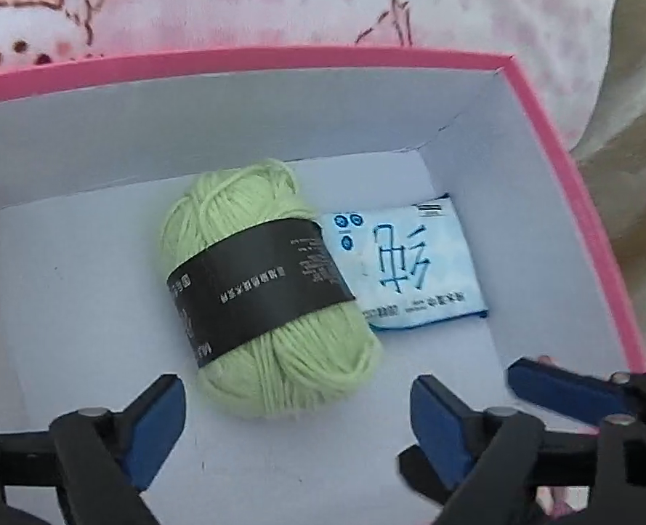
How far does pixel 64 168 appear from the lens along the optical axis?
0.24 m

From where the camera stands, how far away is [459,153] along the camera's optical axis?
1.108 ft

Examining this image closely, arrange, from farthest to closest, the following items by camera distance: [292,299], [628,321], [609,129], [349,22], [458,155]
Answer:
[609,129] > [458,155] > [349,22] > [628,321] > [292,299]

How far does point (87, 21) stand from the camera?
0.723 feet

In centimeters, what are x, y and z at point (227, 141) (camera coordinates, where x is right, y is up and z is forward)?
(-5.0, 6.4, 27.9)

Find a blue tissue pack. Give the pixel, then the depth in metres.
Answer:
(411, 265), 0.312 metres

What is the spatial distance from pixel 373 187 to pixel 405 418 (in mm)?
146

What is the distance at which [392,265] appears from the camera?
0.30 metres

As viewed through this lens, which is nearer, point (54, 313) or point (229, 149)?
point (54, 313)

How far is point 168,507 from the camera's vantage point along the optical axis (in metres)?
0.24

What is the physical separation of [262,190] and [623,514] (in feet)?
0.66

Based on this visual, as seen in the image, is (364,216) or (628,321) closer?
(628,321)

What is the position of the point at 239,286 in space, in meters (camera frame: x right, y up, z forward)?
(-0.034, -0.009, 0.217)

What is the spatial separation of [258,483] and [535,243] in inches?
7.86

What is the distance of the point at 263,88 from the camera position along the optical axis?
0.24m

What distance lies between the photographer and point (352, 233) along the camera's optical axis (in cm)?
29.0

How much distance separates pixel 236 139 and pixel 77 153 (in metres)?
0.09

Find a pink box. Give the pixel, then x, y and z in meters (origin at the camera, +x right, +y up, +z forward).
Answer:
[564, 160], at (0.130, 0.054, 0.268)

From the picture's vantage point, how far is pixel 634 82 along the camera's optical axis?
1.796 ft
